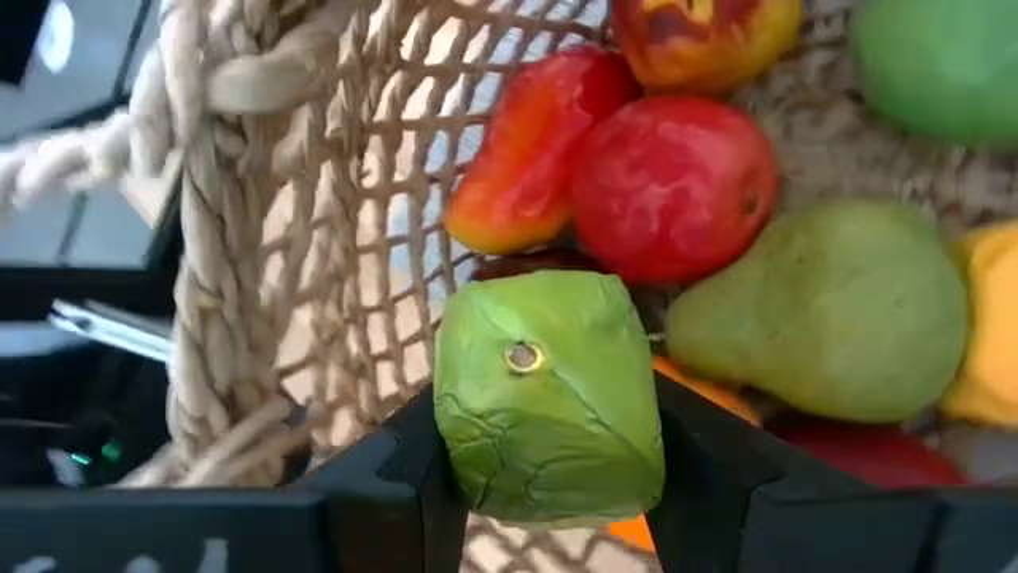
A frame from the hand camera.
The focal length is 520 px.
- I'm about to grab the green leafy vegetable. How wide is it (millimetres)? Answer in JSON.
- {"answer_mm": 32}
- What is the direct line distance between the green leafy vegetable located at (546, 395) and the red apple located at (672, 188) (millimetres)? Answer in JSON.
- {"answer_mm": 138}
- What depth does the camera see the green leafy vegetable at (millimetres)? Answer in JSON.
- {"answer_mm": 71}
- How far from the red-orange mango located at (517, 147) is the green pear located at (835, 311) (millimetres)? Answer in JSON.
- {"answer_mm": 139}
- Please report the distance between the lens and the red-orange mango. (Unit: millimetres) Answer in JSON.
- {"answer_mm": 230}
